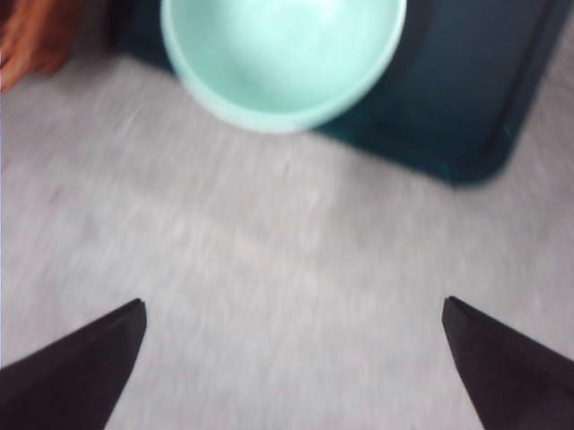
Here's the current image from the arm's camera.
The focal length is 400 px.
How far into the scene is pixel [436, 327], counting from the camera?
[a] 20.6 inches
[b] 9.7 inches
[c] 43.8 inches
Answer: b
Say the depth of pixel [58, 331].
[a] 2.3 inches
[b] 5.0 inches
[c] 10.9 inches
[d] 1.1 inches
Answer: c
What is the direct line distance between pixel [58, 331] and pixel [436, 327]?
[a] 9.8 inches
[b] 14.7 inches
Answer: a
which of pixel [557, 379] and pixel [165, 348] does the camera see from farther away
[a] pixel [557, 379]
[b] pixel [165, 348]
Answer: b
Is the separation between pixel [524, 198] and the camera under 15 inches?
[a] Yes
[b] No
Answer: a
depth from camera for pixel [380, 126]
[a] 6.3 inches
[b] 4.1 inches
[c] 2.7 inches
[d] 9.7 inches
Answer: d
